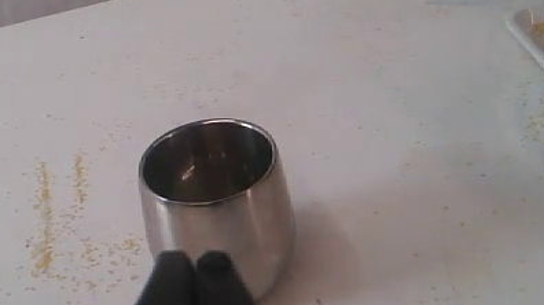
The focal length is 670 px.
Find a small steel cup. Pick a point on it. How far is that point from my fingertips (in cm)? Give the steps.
Where the fingertips would meet: at (194, 301), depth ≈ 12.0 cm
Small steel cup: at (212, 184), depth ≈ 35.2 cm
Forward = object depth - fingertip depth = 35.2 - 12.0 = 23.2 cm
Right of the fingertips ≈ 1.2 cm
Down from the fingertips ≈ 0.1 cm
Distance = sqrt(forward^2 + right^2 + down^2) = sqrt(23.2^2 + 1.2^2 + 0.1^2) = 23.2 cm
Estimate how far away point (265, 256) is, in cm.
32.0
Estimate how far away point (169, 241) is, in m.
0.315
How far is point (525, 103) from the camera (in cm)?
43.0
